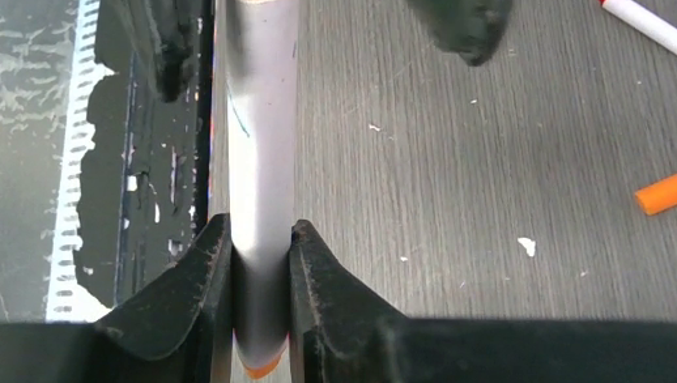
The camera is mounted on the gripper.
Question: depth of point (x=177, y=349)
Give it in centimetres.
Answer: Around 6.3cm

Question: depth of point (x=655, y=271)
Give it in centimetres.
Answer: Around 27.6cm

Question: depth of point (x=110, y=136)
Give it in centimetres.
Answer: Around 40.7cm

